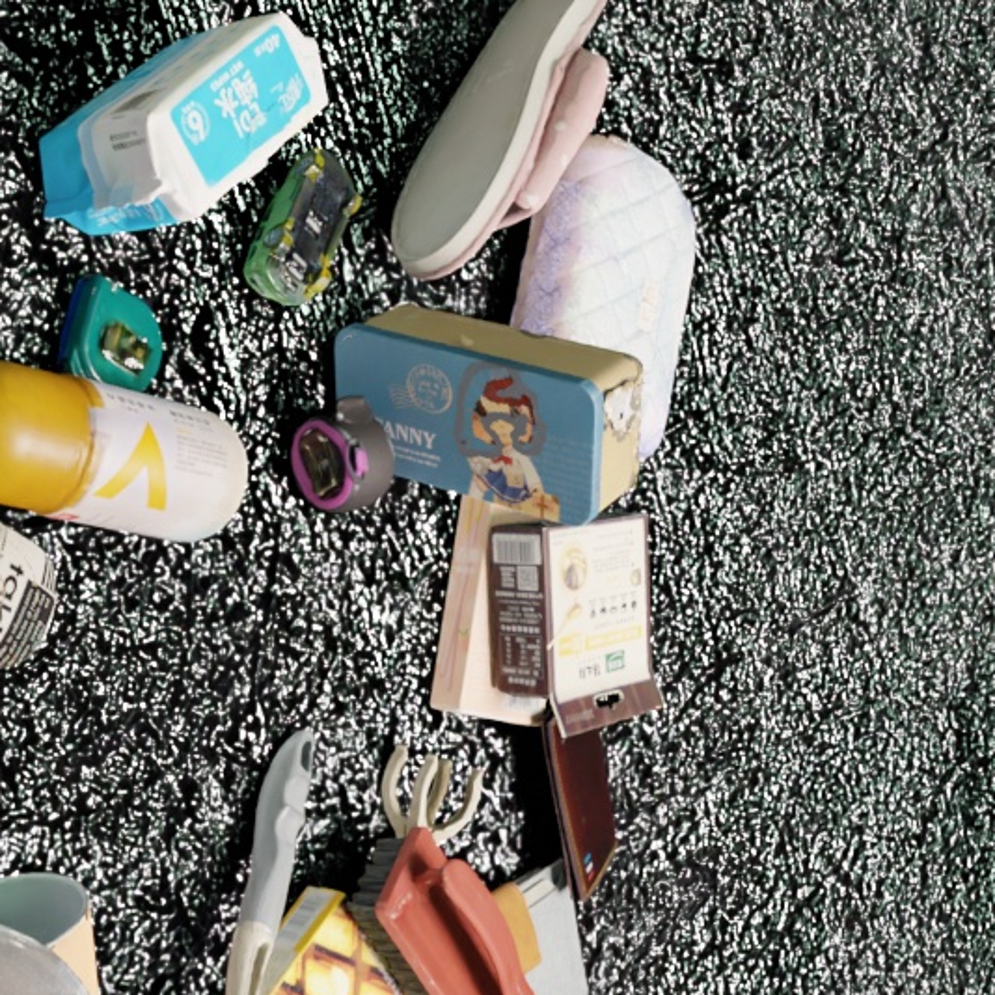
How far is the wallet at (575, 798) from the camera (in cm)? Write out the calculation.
Endpoints: (557, 717), (586, 901)
True size ~ 12.1 cm
Apparent size = sqrt((586 - 557)**2 + (901 - 717)**2) = 186 px
Focal length ~ 1710 px
Distance = focal length * true size / apparent size = 1710 * 12.1 / 186 = 111.2 cm
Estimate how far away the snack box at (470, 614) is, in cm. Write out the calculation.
Endpoints: (518, 512), (486, 720)
True size ~ 13.2 cm
Apparent size = sqrt((518 - 486)**2 + (720 - 512)**2) = 210 px
Distance = focal length * true size / apparent size = 1710 * 13.2 / 210 = 107.5 cm
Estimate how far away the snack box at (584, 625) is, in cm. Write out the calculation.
Endpoints: (573, 525), (573, 735)
True size ~ 13.0 cm
Apparent size = 735 - 525 = 210 px
Distance = focal length * true size / apparent size = 1710 * 13.0 / 210 = 105.9 cm
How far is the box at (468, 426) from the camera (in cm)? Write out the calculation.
Endpoints: (333, 376), (638, 448)
True size ~ 17.4 cm
Apparent size = sqrt((638 - 333)**2 + (448 - 376)**2) = 313 px
Distance = focal length * true size / apparent size = 1710 * 17.4 / 313 = 95.1 cm
